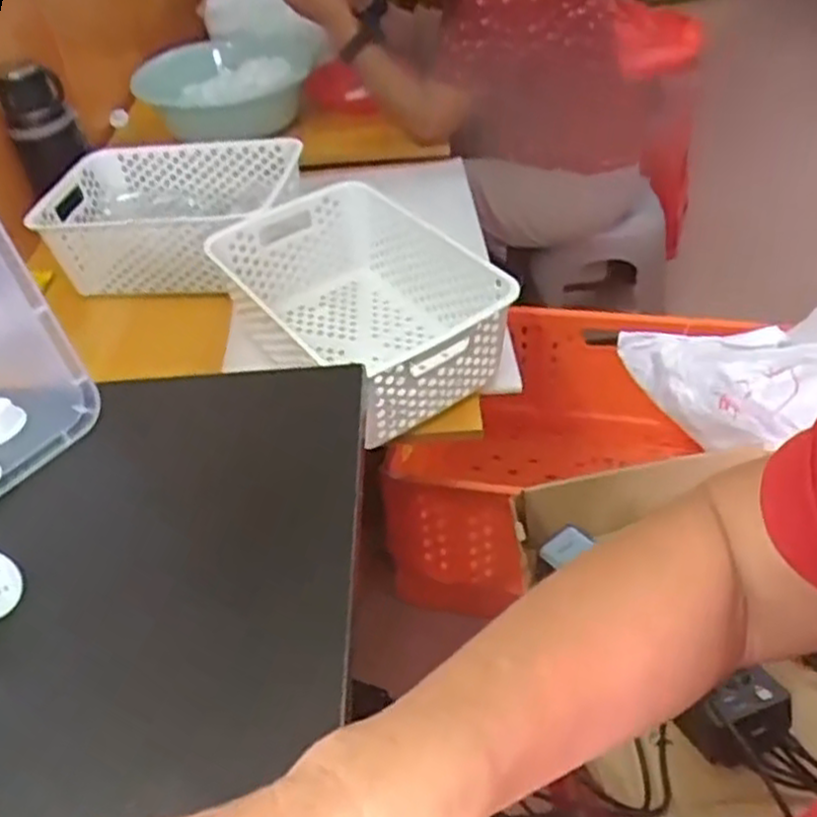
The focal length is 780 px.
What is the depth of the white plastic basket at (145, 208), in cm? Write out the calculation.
Endpoints: (24, 218), (273, 204)
Real span ≈ 32.8 cm
Apparent span = √((273 - 24)² + (218 - 204)²) = 249 px
Distance = focal length · real span / apparent span = 780 · 32.8 / 249 = 102.7 cm
